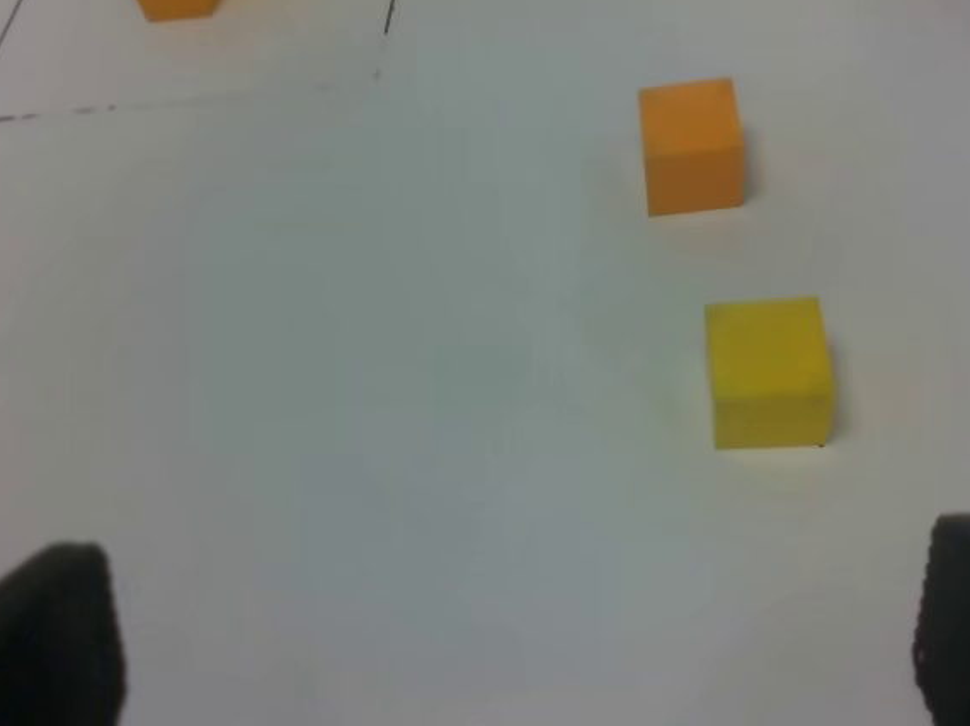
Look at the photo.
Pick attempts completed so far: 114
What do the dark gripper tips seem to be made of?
Rubber or plastic
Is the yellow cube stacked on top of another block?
No
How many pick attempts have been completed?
114 attempts
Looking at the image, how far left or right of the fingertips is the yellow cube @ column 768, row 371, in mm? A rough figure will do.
101 millimetres right
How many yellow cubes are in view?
One
